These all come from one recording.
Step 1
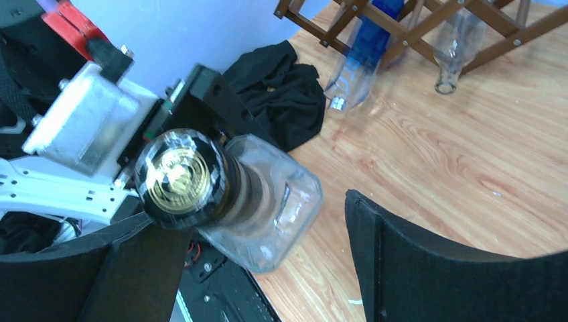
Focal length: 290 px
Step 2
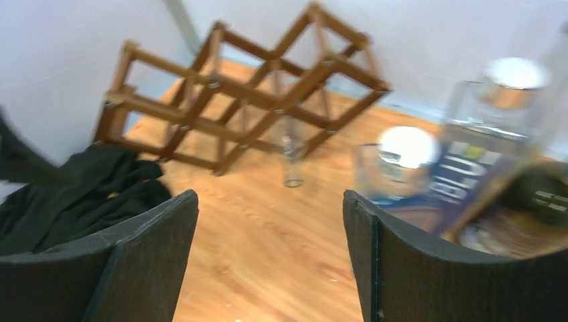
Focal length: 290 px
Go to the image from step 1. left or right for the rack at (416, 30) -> Right.
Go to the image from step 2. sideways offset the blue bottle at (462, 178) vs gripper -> Right: 18.1 centimetres.
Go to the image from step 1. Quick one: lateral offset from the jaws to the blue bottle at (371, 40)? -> Right: 16.2 centimetres.
